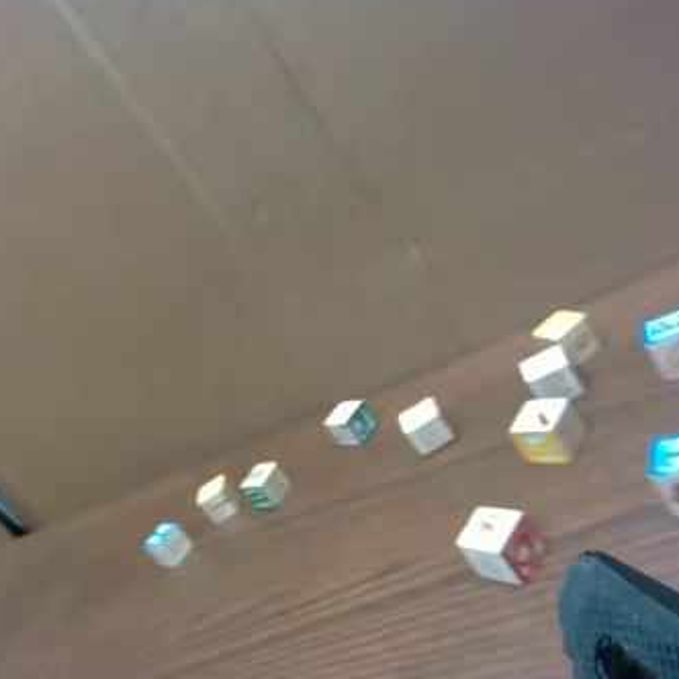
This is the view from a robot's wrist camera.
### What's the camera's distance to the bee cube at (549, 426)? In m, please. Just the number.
0.416

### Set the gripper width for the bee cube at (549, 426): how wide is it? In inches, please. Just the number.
1.8

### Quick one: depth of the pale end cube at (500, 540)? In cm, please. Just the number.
36.5

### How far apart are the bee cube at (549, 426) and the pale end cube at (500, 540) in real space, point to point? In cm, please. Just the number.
9.1

